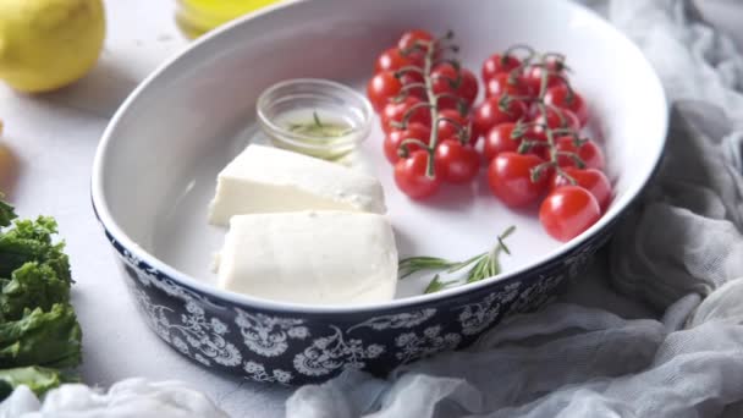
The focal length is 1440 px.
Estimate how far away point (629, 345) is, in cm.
70.8
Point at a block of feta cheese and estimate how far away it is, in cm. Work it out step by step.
Position in the image: (311, 257)
Opposite edges: (219, 254), (396, 259)
Apparent span = √((396 − 219)² + (259 − 254)²) = 177 px
Real span ≈ 8.8 cm
Distance = focal length × real span / apparent span = 1440 × 8.8 / 177 = 71.6 cm
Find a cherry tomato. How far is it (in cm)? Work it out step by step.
Position in the image: (568, 212)
Opposite edges: (541, 224), (595, 201)
Apparent span = √((595 − 541)² + (224 − 201)²) = 59 px
Real span ≈ 3.2 cm
Distance = focal length × real span / apparent span = 1440 × 3.2 / 59 = 78.1 cm
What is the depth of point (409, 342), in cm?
68.0
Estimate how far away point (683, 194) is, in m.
0.814
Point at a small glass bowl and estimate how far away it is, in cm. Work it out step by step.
Position in the image: (314, 110)
Opposite edges: (256, 106), (370, 125)
Apparent span = √((370 − 256)² + (125 − 106)²) = 116 px
Real span ≈ 7.1 cm
Distance = focal length × real span / apparent span = 1440 × 7.1 / 116 = 88.1 cm
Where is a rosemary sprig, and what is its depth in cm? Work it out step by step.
Position in the image: (473, 274)
Opposite edges: (400, 278), (510, 254)
Apparent span = √((510 − 400)² + (278 − 254)²) = 113 px
Real span ≈ 5.9 cm
Distance = focal length × real span / apparent span = 1440 × 5.9 / 113 = 75.2 cm
